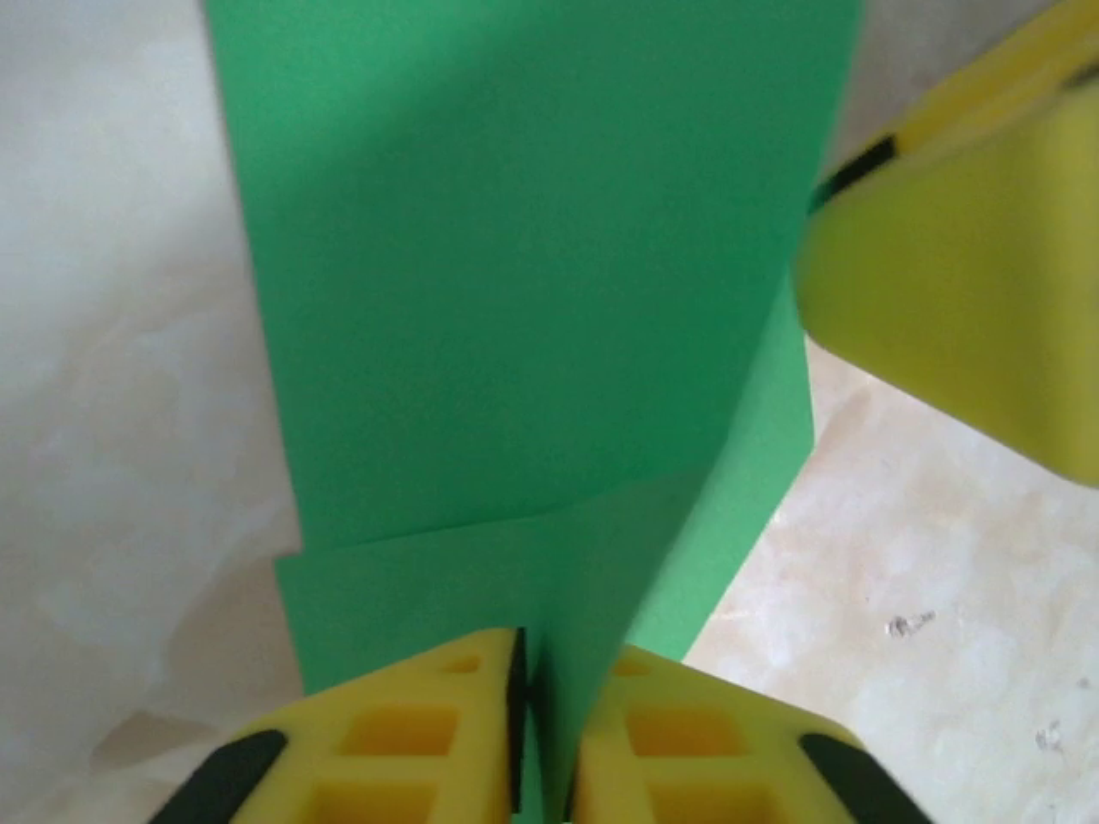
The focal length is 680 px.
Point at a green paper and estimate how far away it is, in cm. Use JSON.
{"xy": [524, 210], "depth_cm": 11.0}
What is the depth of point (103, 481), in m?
0.094
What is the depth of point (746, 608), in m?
0.129
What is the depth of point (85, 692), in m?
0.095
